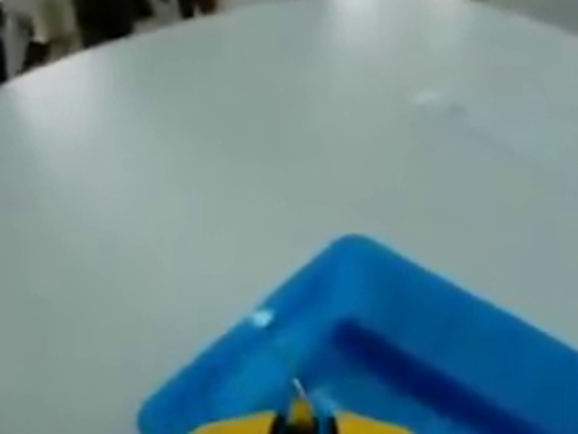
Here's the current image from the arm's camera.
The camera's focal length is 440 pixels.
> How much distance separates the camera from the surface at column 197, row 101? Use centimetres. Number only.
43.3
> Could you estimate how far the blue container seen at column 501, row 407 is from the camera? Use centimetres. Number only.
17.1
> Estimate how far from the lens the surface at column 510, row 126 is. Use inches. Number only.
15.3
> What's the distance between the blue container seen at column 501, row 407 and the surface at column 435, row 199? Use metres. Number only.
0.168
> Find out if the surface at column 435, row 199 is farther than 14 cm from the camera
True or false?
true
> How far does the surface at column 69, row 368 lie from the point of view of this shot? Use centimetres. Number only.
20.4
